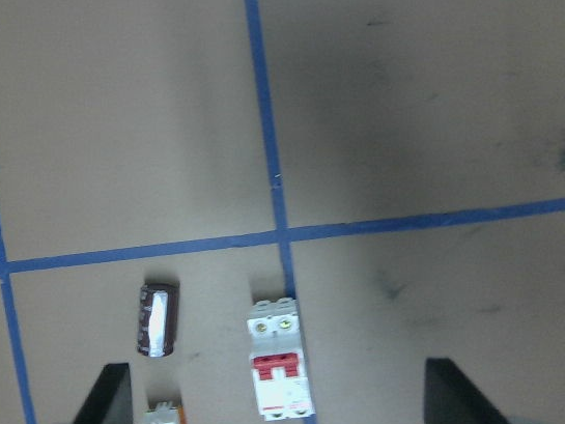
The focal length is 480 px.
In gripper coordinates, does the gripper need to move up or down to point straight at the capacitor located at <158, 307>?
Down
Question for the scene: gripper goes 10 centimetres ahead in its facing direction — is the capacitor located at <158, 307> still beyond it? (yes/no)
Yes
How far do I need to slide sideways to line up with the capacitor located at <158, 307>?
Left 7.3 centimetres
